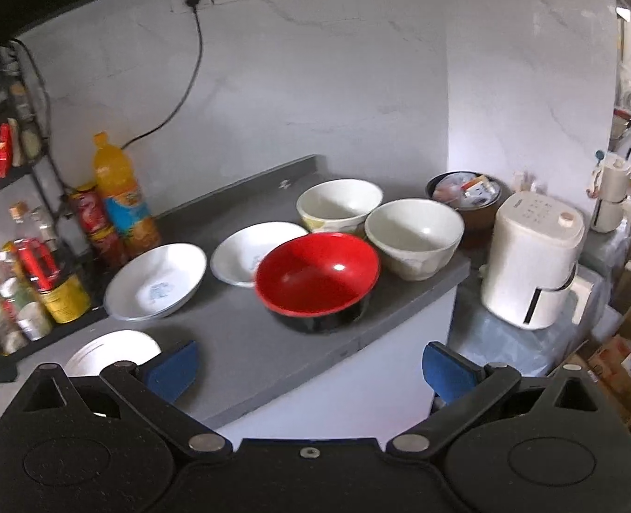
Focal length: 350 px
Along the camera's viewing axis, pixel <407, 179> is 111cm out.
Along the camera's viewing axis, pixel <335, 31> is 74cm out.
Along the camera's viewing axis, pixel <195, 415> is 39cm out.
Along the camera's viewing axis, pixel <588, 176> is 71cm out.
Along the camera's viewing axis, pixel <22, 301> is 49cm out.
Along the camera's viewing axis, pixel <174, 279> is 61cm out.
